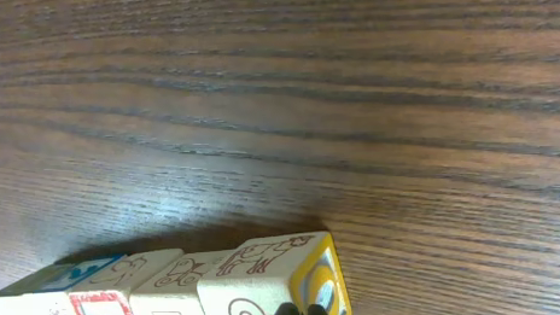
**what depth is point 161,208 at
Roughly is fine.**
15 centimetres.

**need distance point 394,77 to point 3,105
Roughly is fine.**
17 centimetres.

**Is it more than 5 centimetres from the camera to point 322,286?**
Yes.

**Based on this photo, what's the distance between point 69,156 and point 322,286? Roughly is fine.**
12 centimetres.

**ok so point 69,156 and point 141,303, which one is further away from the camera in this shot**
Point 69,156.

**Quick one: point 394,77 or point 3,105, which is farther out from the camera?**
Point 3,105.

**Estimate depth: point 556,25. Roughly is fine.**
8 centimetres.

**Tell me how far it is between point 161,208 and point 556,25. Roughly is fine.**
13 centimetres.

